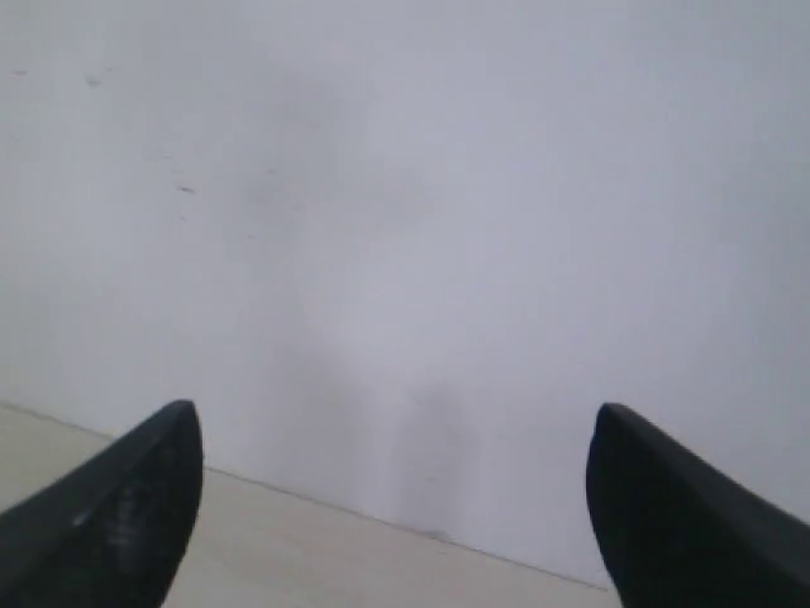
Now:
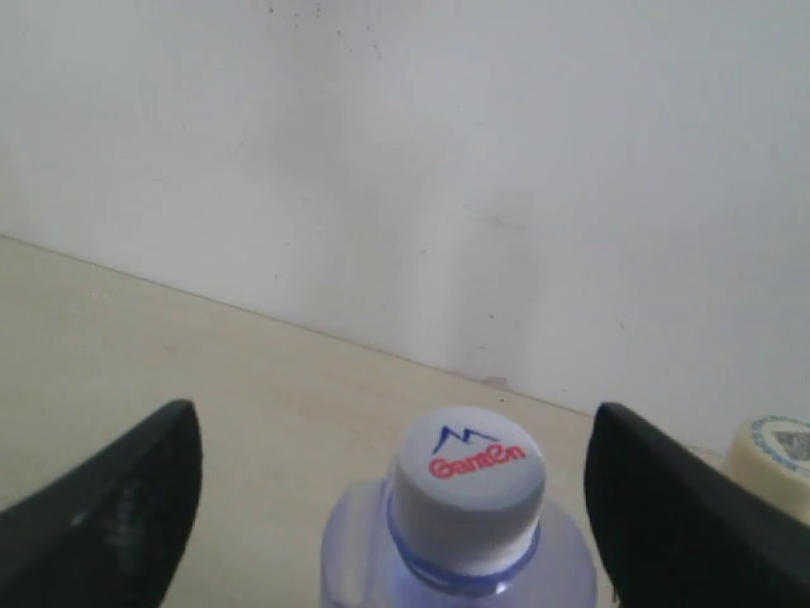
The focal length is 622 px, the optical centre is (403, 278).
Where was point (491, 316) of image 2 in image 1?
[428, 479]
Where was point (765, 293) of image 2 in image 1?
hidden
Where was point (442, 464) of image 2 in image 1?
out of view
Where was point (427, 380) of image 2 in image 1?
[376, 536]
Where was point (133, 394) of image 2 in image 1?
hidden
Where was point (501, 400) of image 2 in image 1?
[441, 553]
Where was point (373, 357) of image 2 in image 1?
[330, 514]
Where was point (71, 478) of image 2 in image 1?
on the gripper
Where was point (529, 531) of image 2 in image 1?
out of view
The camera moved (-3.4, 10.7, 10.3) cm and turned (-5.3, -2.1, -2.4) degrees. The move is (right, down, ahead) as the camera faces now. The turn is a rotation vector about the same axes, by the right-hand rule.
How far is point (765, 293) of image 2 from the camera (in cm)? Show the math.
Same point in image 1: hidden, so can't triangulate
Depth by eye: about 42.1 cm
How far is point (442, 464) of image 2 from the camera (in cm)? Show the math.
Same point in image 1: out of view, so can't triangulate
Depth by eye: about 13.2 cm
